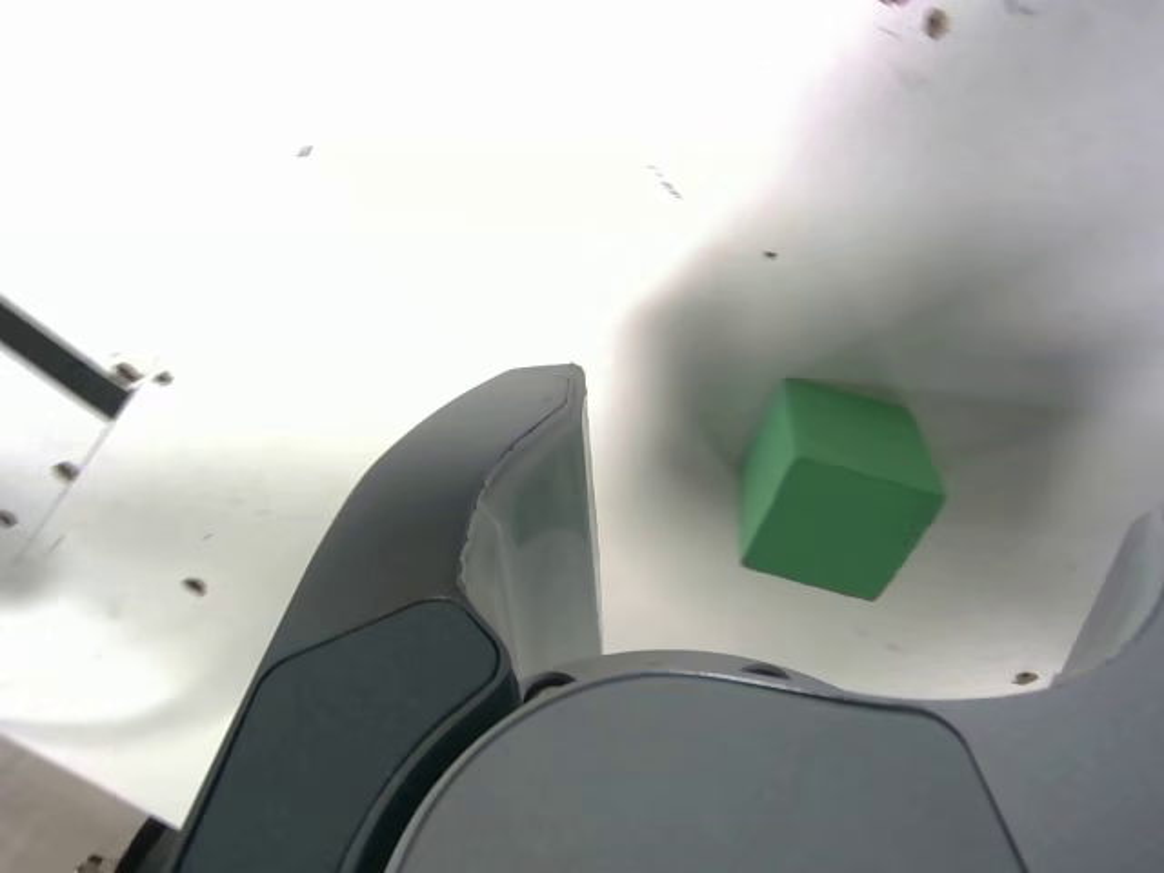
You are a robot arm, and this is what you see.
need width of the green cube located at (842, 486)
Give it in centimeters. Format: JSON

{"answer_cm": 5}

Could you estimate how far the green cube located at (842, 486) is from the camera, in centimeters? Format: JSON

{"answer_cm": 18}

